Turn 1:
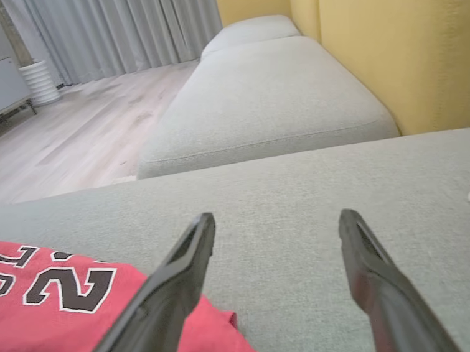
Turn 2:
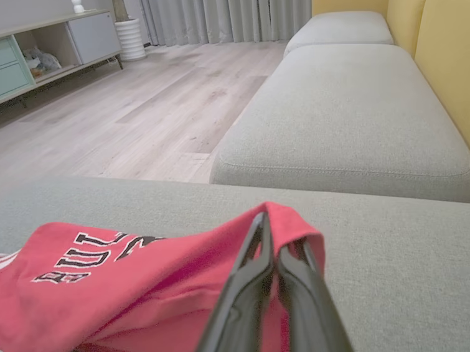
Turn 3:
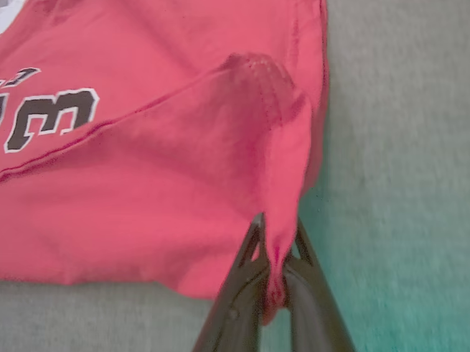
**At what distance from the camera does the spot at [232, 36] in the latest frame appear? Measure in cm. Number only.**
16.9

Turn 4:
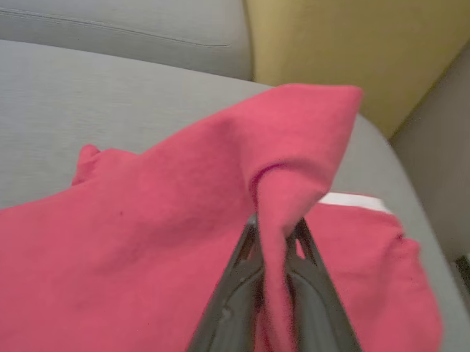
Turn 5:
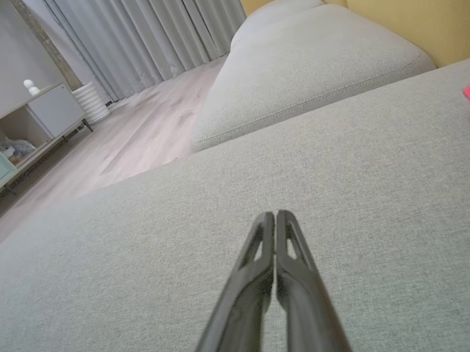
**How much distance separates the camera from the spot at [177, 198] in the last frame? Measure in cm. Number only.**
39.5

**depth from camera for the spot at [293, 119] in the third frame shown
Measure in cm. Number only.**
11.8

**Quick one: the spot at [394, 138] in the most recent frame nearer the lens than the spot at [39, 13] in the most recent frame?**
yes

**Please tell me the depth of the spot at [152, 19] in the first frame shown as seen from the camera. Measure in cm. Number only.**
352.5

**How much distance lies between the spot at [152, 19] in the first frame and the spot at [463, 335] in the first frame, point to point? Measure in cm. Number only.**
393.1

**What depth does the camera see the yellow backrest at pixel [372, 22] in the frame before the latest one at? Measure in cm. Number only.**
42.2

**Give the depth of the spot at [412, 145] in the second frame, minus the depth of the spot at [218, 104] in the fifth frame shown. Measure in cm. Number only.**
-17.8

